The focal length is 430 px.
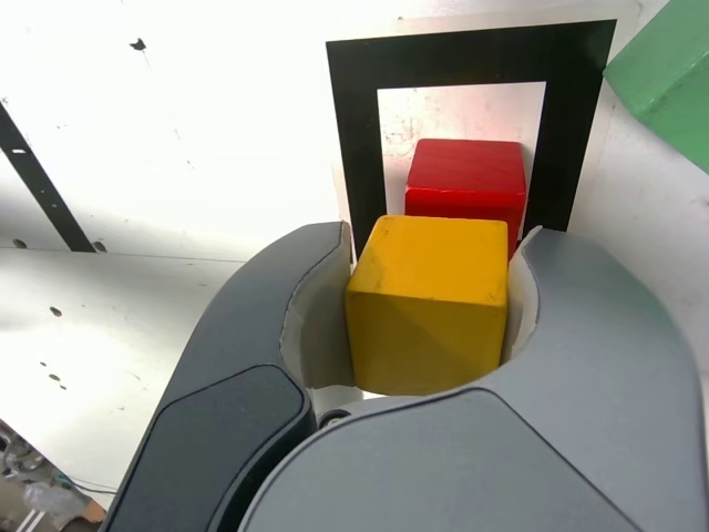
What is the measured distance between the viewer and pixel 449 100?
164mm

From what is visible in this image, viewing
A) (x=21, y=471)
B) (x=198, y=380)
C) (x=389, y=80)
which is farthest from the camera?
(x=21, y=471)

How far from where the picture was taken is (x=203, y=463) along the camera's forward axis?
0.205 ft

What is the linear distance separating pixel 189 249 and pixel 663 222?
234 millimetres

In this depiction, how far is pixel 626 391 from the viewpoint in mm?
61

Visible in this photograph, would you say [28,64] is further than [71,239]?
No

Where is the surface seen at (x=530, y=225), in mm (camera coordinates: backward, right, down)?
(-192, 80, -18)

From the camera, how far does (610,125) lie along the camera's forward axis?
15.8cm

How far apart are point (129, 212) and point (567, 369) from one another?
241 mm

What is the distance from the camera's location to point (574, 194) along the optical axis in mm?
178

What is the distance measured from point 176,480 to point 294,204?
0.163m

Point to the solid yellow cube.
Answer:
(425, 306)

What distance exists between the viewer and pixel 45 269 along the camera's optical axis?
29.6 cm

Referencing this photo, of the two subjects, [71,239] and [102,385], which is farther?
[102,385]

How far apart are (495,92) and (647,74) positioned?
50 millimetres

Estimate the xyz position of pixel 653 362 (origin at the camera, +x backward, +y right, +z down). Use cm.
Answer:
(-6.5, 4.6, 1.5)

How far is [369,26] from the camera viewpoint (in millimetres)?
154

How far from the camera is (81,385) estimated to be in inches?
15.89
